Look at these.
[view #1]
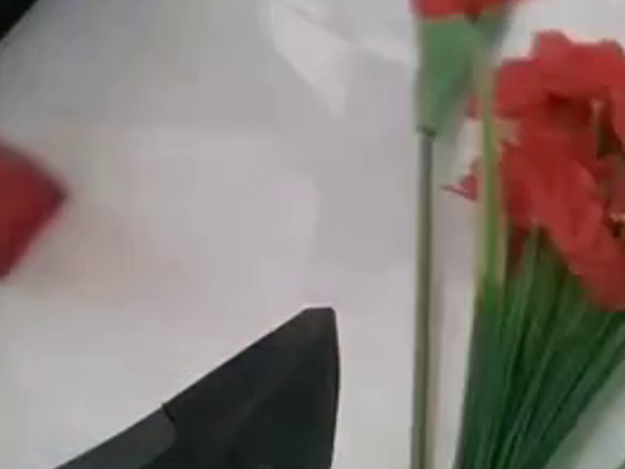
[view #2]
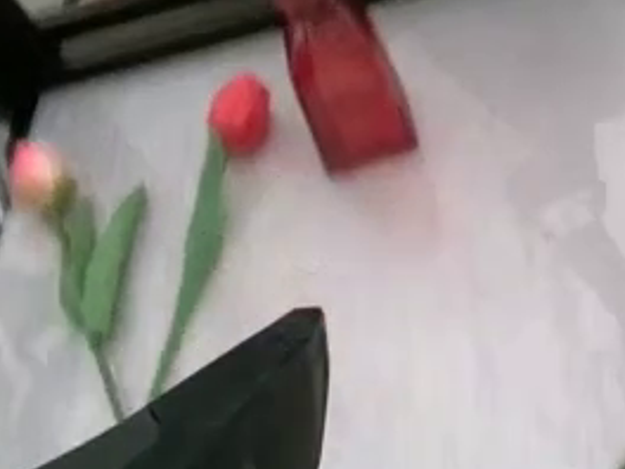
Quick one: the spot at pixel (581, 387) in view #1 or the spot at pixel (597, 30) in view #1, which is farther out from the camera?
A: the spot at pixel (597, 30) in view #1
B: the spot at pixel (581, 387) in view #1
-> A
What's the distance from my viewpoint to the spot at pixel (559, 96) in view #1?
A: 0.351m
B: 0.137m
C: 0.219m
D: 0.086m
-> C
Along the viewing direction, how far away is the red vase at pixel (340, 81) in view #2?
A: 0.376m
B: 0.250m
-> A
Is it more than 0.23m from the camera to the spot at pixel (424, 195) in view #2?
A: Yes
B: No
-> A
